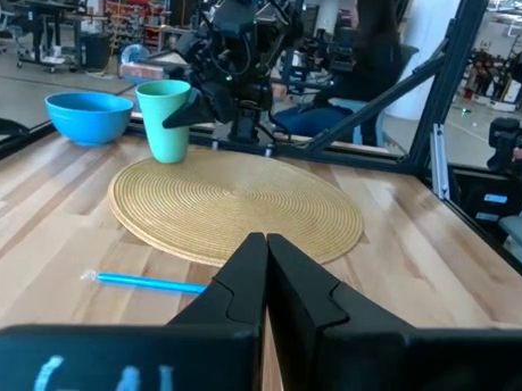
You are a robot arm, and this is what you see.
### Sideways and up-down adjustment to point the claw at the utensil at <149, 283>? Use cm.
left 9.5, down 15.0

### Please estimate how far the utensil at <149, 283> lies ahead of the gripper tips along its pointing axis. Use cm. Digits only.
20.5

